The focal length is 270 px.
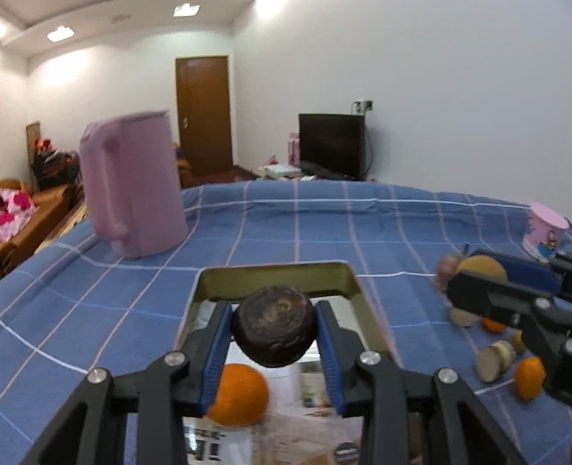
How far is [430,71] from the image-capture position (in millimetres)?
1080

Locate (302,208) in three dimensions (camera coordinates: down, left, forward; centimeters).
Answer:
(-4.0, -2.8, 44.8)

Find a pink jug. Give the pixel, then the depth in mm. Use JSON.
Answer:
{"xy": [133, 190], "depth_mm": 321}

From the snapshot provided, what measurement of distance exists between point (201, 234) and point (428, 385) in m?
0.41

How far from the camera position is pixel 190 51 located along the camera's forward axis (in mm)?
3350

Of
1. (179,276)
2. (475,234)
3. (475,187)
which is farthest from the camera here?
(475,187)

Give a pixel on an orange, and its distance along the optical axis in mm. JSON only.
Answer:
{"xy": [239, 396], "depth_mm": 138}

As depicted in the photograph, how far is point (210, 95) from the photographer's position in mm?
3831

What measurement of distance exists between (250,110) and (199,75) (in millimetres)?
1214

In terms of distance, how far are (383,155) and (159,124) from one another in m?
1.56

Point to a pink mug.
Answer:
[546,231]

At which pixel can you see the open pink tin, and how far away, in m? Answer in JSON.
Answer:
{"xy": [276, 270], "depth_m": 0.258}

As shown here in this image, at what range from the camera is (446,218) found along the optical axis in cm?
42.6

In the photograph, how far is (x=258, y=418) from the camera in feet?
0.46

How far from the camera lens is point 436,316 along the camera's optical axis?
241 mm

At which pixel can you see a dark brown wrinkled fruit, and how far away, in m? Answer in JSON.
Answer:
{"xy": [275, 325], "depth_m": 0.102}

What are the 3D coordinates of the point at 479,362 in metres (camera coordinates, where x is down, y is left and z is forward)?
(0.114, -0.176, 0.169)

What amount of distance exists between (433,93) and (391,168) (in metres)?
0.57

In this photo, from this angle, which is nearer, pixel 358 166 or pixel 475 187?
pixel 475 187

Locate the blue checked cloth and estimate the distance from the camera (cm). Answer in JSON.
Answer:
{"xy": [324, 223], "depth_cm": 43.4}

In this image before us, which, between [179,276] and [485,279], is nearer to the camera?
[485,279]

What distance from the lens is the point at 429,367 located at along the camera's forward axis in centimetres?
18.3

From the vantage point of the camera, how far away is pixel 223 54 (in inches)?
142.75
